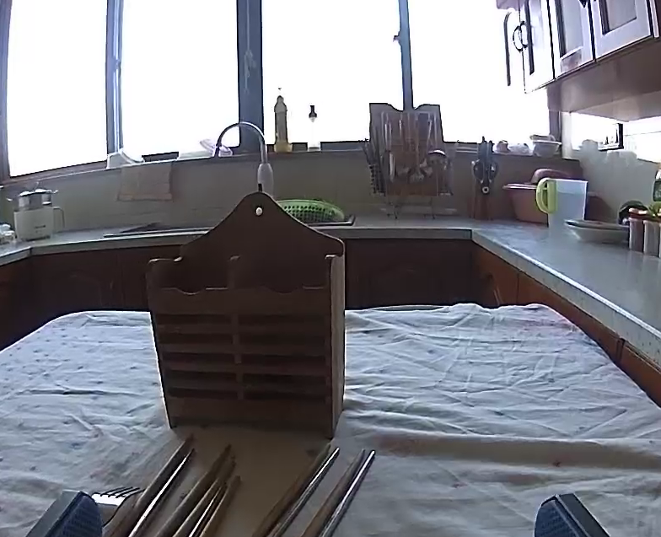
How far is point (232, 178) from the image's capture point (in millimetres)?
1987

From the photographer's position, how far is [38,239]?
1.76 metres

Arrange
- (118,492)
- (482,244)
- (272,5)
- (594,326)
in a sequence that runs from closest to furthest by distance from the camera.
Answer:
(118,492)
(594,326)
(482,244)
(272,5)

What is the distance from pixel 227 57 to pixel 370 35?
623 millimetres

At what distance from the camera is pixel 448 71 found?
2.08m

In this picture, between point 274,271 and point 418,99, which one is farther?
point 418,99

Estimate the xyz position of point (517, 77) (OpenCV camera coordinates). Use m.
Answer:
(0.681, -0.720, 1.746)

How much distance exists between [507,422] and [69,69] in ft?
8.23

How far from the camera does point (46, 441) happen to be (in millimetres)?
364

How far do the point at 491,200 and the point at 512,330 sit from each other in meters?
1.25

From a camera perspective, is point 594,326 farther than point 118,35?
No

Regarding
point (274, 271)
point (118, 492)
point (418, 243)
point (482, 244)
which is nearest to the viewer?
point (118, 492)

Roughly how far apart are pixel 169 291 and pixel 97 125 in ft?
7.12

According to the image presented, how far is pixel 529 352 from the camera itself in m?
0.56

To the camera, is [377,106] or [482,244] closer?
[482,244]

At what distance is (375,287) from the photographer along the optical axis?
4.887 feet

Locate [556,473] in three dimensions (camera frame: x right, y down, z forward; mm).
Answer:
(157, 135, 311)

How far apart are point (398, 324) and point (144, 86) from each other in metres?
2.00

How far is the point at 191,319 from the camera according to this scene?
384 mm

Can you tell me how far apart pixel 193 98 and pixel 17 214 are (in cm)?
90.8

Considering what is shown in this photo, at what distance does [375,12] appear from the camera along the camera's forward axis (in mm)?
2063

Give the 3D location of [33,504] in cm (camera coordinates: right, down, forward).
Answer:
(-19.7, 14.9, 27.5)

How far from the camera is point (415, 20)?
6.756ft
